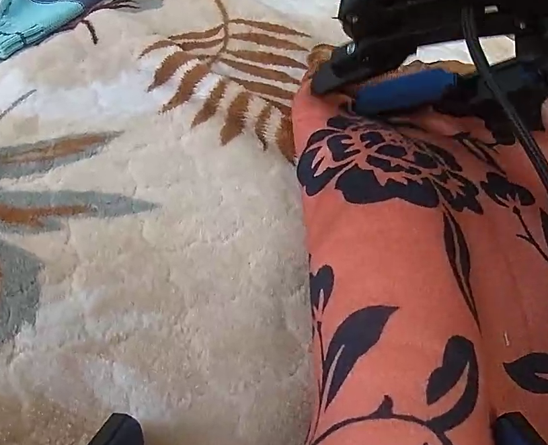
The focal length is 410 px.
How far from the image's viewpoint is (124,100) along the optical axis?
20.2cm

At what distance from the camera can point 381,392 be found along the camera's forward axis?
0.086m

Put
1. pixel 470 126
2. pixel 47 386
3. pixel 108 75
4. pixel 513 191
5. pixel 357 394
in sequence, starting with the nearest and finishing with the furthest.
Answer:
pixel 357 394, pixel 47 386, pixel 513 191, pixel 470 126, pixel 108 75

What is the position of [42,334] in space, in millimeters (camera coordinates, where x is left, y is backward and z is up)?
(80, -122, -34)

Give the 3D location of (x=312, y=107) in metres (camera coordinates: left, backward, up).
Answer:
(-0.016, -0.182, 0.053)

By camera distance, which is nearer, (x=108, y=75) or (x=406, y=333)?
(x=406, y=333)

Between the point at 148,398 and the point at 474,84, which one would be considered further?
the point at 474,84

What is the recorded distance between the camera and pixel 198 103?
0.202m

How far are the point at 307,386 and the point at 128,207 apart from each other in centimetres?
9.9

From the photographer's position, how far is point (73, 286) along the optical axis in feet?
0.445

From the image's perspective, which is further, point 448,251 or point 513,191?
point 513,191

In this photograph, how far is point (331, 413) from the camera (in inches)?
3.61

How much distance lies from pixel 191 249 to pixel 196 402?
0.058m

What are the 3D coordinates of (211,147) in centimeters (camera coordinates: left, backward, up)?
(2.9, -18.9, 3.5)

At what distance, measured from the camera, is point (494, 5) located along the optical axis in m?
0.106

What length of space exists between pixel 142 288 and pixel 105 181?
0.055m

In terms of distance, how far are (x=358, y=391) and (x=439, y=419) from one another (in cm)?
2.1

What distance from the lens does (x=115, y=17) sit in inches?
9.44

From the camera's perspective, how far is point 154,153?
0.182 m

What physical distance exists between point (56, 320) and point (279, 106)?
15.2 centimetres

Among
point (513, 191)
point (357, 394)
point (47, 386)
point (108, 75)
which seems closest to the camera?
point (357, 394)

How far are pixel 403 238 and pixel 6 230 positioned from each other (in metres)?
0.150

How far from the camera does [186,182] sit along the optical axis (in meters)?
0.174
